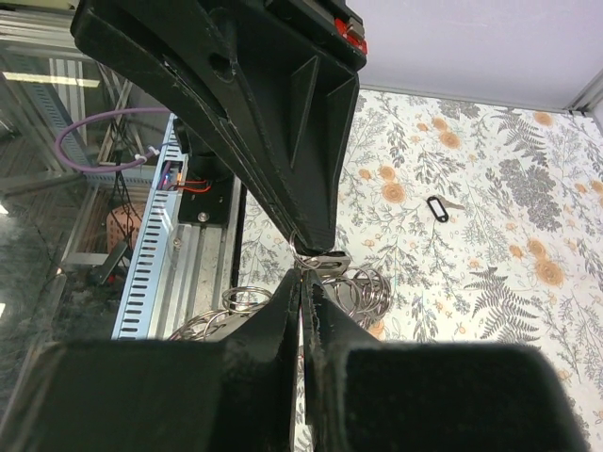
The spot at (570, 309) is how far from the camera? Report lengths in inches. 20.9
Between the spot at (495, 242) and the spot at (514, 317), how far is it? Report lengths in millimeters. 120
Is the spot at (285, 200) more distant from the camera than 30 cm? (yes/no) no
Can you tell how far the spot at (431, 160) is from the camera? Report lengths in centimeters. 64.3
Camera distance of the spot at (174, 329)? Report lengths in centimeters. 44.4
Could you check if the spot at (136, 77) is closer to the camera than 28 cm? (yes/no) yes
